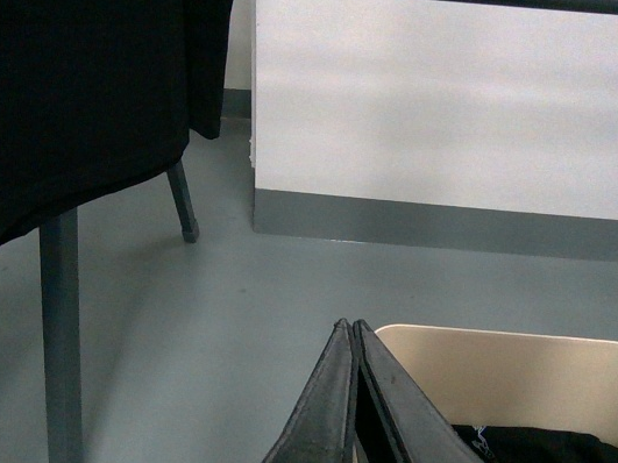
[request] Am I right that pixel [367, 387] is closer to the camera than pixel [28, 77], or not? Return JSON.
[reply] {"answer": true}
[request] ok so pixel [48, 347] and pixel [4, 90], which one is further away from the camera in this shot
Return JSON.
[reply] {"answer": "pixel [48, 347]"}
[request] Does pixel [328, 412] or pixel [272, 168] sit farther from the camera? Return JSON.
[reply] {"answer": "pixel [272, 168]"}
[request] How far are pixel [606, 443] and pixel [28, 77] from each other in mm? Return JSON.
[reply] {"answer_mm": 763}
[request] Could you estimate how far pixel [606, 443] is from the camera in mm? Return JSON.
[reply] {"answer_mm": 612}
